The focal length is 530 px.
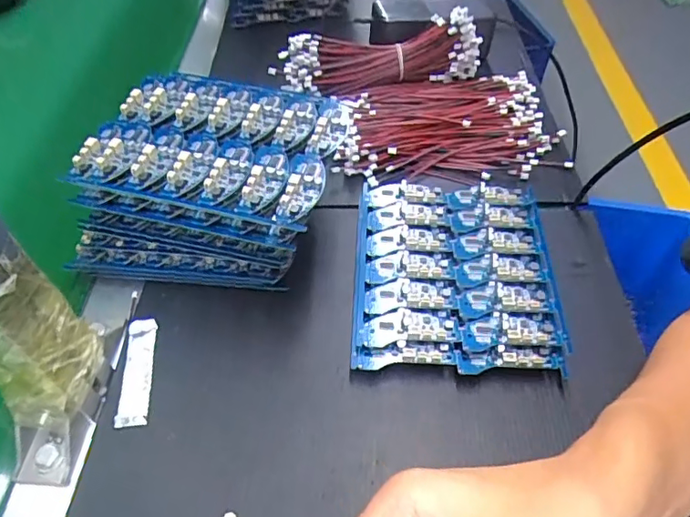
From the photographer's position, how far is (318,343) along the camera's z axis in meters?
0.377

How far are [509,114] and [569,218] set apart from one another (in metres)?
0.126

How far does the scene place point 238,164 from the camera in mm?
354

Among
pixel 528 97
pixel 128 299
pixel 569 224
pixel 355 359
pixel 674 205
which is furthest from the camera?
pixel 674 205

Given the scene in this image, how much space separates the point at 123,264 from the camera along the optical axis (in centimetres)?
39.7

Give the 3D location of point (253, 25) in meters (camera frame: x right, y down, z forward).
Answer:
(-0.111, -0.284, 0.642)

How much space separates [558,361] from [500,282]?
6.6cm

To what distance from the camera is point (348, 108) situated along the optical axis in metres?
0.518

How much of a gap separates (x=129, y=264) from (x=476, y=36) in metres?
0.389

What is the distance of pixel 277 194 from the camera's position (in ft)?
1.140

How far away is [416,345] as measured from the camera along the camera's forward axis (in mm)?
355

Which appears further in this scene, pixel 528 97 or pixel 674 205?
pixel 674 205

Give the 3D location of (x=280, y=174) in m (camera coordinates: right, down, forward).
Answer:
(-0.043, -0.056, 0.350)

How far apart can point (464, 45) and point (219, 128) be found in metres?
0.275

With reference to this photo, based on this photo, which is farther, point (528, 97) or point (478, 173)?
point (528, 97)

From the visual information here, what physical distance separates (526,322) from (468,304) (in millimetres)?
40

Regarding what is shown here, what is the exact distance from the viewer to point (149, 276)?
0.402 meters

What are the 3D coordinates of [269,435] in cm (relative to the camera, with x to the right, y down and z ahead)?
(-4.8, 11.3, 33.8)

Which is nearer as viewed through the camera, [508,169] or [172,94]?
[172,94]

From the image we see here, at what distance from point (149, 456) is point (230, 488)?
54 millimetres

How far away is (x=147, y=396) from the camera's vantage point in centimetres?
34.8

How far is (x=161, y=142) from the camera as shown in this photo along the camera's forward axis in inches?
14.63

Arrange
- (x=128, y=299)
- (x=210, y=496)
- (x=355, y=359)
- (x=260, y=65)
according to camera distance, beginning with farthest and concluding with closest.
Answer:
(x=260, y=65)
(x=128, y=299)
(x=355, y=359)
(x=210, y=496)
